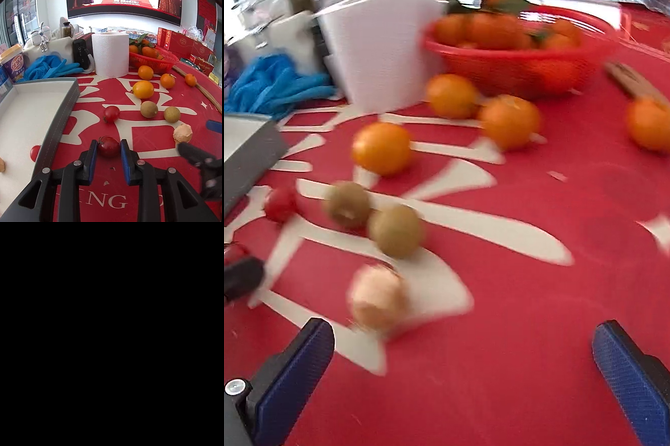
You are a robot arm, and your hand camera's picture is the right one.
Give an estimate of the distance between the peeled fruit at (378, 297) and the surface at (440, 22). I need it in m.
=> 0.239 m
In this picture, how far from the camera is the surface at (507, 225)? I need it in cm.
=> 15.5 cm
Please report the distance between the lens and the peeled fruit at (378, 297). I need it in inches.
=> 4.6 in
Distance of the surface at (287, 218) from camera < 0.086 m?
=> no
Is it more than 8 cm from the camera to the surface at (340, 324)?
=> yes
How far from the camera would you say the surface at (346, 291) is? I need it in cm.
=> 14.7 cm
